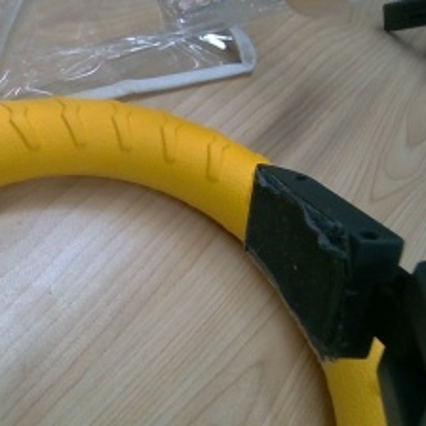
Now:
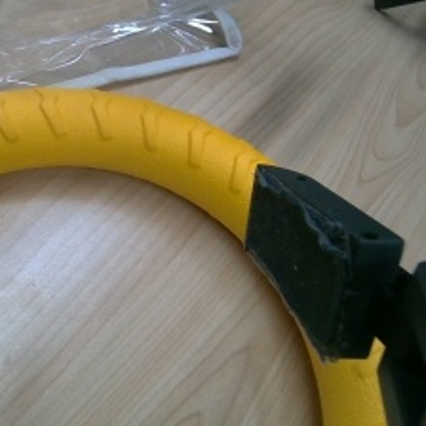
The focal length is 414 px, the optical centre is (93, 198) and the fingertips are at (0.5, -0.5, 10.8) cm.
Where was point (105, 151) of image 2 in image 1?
[123, 161]
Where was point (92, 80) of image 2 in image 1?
[109, 92]
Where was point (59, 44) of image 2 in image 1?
[78, 55]
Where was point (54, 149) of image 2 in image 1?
[73, 158]
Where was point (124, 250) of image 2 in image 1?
[140, 260]
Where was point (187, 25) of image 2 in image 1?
[202, 41]
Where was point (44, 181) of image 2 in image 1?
[62, 190]
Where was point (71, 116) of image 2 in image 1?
[92, 126]
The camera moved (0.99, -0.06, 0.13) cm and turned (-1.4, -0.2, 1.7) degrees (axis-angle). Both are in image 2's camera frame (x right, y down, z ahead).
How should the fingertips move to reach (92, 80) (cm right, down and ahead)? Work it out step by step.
In image 1: (109, 92)
Lens distortion: small
Without the rotation = (109, 92) rotated by (1.4, 0.2, -1.7) degrees = (107, 81)
Disparity in x = 107 − 92 = 15 px
Pixels from centre = 107 − 93 = 14 px
Depth = (focal length × move right − pixels from centre × move ahead) ÷ disparity = (414 × 0.99 − 14 × 0.13) ÷ 15 = (409.86 − 1.82) ÷ 15 = 408.04 ÷ 15 = 27.2 cm
Right of the camera = (x − centre x) × depth ÷ focal length = (92 − 93) × 27.2 ÷ 414 = -0.1 cm
Down from the camera = (y − centre y) × depth ÷ focal length = (80 − 198) × 27.2 ÷ 414 = -7.8 cm
From the fingertips = (right, down, depth) − fingertips = (-0.1, -7.8, 27.2) − (0.5, -0.5, 10.8) = (-0.6, -7.3, 16.4) cm
If I closed now, would that point be between the fingertips? no
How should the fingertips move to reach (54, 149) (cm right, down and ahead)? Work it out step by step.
In image 1: (73, 158)
Lens distortion: small
Without the rotation = (73, 158) rotated by (1.4, 0.2, -1.7) degrees = (73, 148)
Disparity in x = 73 − 54 = 19 px
Pixels from centre = 73 − 93 = -20 px
Depth = (focal length × move right − pixels from centre × move ahead) ÷ disparity = (414 × 0.99 − (-20) × 0.13) ÷ 19 = (409.86 − (-2.6)) ÷ 19 = 412.46 ÷ 19 = 21.7 cm
Right of the camera = (x − centre x) × depth ÷ focal length = (54 − 93) × 21.7 ÷ 414 = -2.0 cm
Down from the camera = (y − centre y) × depth ÷ focal length = (149 − 198) × 21.7 ÷ 414 = -2.6 cm
From the fingertips = (right, down, depth) − fingertips = (-2.0, -2.6, 21.7) − (0.5, -0.5, 10.8) = (-2.5, -2.1, 10.9) cm
If I closed now, would that point be between the fingertips? no
